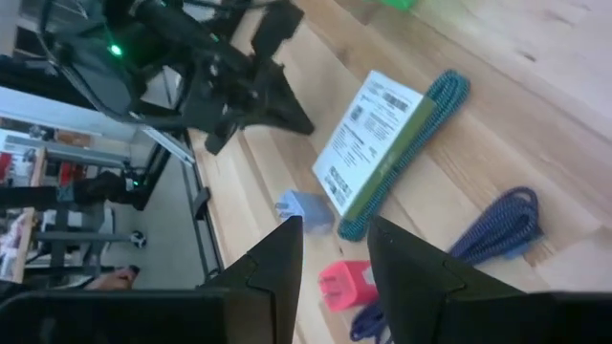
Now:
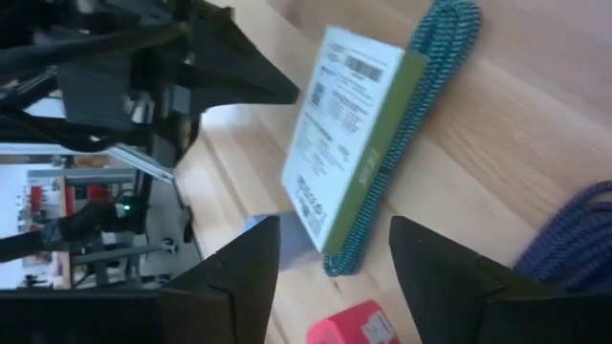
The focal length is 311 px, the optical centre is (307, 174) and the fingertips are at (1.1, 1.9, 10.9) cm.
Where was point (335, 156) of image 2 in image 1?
[364, 154]
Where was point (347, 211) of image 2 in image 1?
[367, 191]
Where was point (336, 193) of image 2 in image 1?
[361, 178]
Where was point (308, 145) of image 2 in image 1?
[343, 146]
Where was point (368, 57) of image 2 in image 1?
[400, 96]
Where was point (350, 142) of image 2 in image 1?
[378, 146]
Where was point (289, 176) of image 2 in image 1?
[320, 166]
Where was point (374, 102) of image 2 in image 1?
[399, 124]
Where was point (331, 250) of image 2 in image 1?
[349, 217]
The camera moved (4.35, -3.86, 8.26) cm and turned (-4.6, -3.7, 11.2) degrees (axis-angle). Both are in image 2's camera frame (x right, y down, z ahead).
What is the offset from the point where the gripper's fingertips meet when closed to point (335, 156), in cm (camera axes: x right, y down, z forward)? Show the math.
In image 1: (364, 154)
Lens distortion: small
With the camera's turn undone = (364, 154) rotated by (4.6, 3.7, -11.2) degrees = (378, 115)
Parallax in x = 378 - 335 = 43 px
Pixels from centre = 378 - 307 = 71 px
Depth = (focal length * move right - pixels from centre * move ahead) / parallax = (311 * 4.35 - 71 * 8.26) / 43 = (1352.85 - 586.46) / 43 = 766.39 / 43 = 17.8 cm
Right of the camera = (x - centre x) * depth / focal length = (335 - 307) * 17.8 / 311 = 1.6 cm
Down from the camera = (y - centre y) * depth / focal length = (156 - 174) * 17.8 / 311 = -1.0 cm
Offset = (right, down, depth) - fingertips = (1.6, -1.0, 17.8) - (1.1, 1.9, 10.9) = (0.5, -2.9, 6.9) cm
Would the fingertips close on that exact spot? no
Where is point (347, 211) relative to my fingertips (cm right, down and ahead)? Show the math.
In image 1: (367, 191)
Lens distortion: small
With the camera's turn undone = (367, 191) rotated by (4.6, 3.7, -11.2) degrees = (388, 152)
Parallax in y = 152 - 211 = -59 px
Pixels from centre = 152 - 174 = -22 px
Depth = (focal length * move down - pixels from centre * move ahead) / parallax = (311 * (-3.86) - (-22) * 8.26) / (-59) = (-1200.46 - (-181.72)) / (-59) = -1018.74 / (-59) = 17.3 cm
Right of the camera = (x - centre x) * depth / focal length = (347 - 307) * 17.3 / 311 = 2.2 cm
Down from the camera = (y - centre y) * depth / focal length = (211 - 174) * 17.3 / 311 = 2.1 cm
Offset = (right, down, depth) - fingertips = (2.2, 2.1, 17.3) - (1.1, 1.9, 10.9) = (1.1, 0.2, 6.4) cm
Would the fingertips close on that exact spot? no
